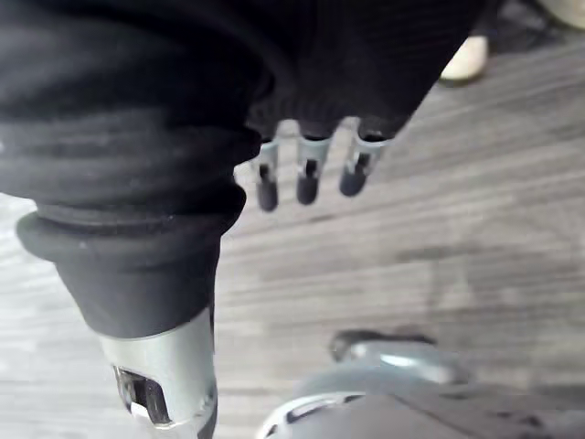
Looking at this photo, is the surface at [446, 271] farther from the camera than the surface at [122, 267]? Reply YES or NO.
YES

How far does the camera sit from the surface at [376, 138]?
0.165 meters

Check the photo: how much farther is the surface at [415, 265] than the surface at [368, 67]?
0.437 meters

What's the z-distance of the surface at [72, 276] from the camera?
0.063 meters

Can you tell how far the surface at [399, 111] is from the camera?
0.098 meters

